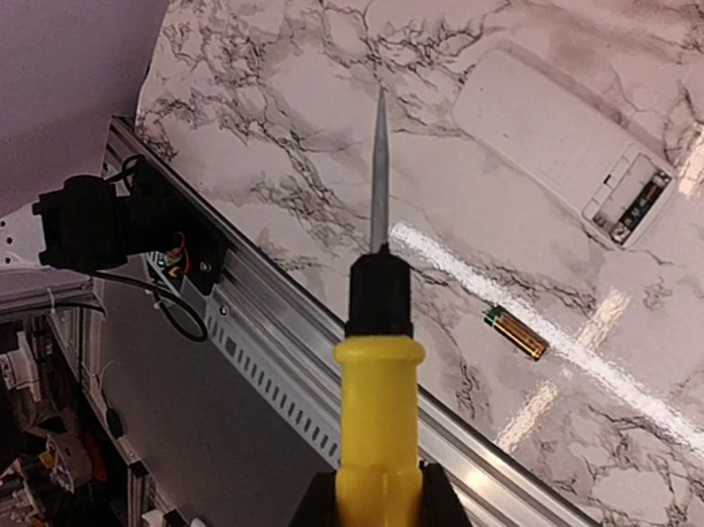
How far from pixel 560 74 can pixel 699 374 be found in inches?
7.42

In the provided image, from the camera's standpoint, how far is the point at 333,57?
32.7 centimetres

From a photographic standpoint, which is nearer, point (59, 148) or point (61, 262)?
point (61, 262)

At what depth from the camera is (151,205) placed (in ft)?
1.456

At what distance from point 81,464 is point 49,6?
2.157 metres

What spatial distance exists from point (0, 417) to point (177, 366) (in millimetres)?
464

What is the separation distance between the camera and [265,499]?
0.464m

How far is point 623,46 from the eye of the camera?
0.674 ft

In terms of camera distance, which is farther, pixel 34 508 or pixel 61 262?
pixel 34 508

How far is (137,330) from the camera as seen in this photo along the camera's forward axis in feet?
1.921

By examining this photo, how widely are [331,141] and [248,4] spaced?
6.84 inches

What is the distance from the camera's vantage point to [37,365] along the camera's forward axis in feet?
3.409

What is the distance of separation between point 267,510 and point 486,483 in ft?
0.922

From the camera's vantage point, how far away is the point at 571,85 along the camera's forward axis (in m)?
0.228

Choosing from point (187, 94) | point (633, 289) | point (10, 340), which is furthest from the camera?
point (10, 340)

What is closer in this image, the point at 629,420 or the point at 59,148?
the point at 629,420

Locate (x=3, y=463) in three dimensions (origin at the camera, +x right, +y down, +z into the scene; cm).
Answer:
(-8.3, 4.8, 8.2)

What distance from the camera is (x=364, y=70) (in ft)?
1.026

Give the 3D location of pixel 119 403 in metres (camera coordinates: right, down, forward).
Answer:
(-0.392, 0.237, 0.691)

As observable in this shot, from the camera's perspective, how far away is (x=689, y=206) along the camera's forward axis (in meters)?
0.199

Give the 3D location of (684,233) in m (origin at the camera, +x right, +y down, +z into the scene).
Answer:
(0.176, -0.015, 0.203)

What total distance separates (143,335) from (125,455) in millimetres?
320

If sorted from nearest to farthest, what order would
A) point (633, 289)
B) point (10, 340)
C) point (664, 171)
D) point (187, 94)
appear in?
point (664, 171) < point (633, 289) < point (187, 94) < point (10, 340)
